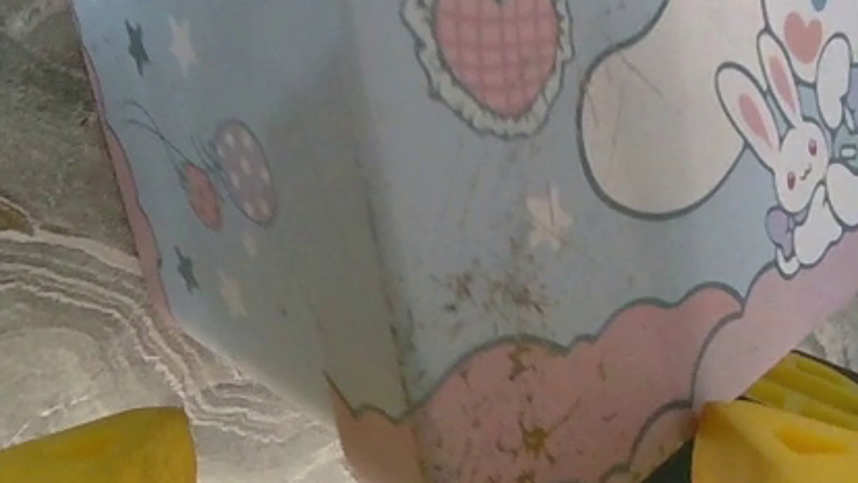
how much do i slide the jaws over and up or down so they're lined up on the tin at 585,61
Answer in centimeters. A rough figure will do.
Answer:
right 1 centimeter, up 5 centimeters
